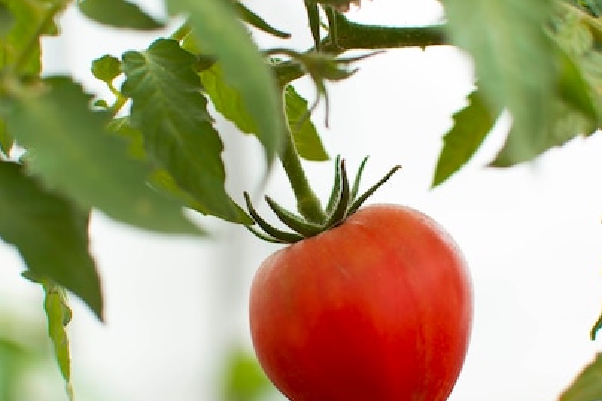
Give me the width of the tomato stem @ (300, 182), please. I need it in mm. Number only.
6

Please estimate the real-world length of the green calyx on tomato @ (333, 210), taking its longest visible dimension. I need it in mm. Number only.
54

